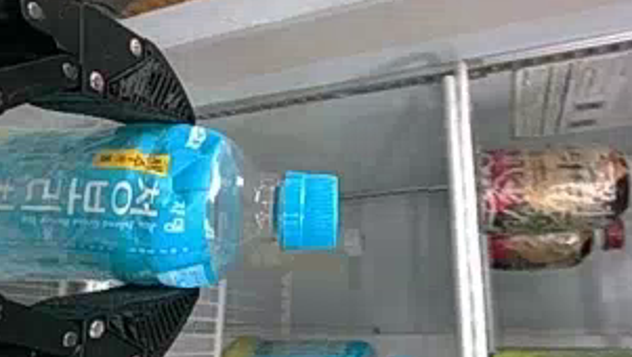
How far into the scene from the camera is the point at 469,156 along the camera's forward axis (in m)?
0.28

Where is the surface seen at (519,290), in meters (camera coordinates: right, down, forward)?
(0.259, 0.143, 0.558)

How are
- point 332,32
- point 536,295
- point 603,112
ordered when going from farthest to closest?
point 536,295 > point 603,112 > point 332,32

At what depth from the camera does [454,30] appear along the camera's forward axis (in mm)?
307

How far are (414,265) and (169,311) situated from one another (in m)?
0.50

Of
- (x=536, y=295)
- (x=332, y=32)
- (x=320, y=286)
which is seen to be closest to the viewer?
(x=332, y=32)

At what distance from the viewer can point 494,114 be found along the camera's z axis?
0.41 m

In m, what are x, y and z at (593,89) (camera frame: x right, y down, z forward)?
(0.226, -0.073, 0.361)

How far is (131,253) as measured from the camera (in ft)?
0.52

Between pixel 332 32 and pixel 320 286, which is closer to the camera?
pixel 332 32

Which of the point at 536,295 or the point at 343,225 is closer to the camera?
the point at 536,295

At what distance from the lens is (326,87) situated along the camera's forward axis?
379mm

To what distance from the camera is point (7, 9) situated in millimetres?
110

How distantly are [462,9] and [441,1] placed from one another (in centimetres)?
1.6

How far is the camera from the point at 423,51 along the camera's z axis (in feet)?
1.09

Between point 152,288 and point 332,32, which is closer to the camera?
point 152,288

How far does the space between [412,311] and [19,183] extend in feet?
1.72

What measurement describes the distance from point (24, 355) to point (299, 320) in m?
0.57

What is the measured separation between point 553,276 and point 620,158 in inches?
11.74

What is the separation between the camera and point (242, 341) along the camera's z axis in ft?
1.63

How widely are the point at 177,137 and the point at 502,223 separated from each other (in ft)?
0.80

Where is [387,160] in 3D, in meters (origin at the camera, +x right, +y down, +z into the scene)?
(0.083, -0.020, 0.527)

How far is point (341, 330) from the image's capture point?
0.63 meters
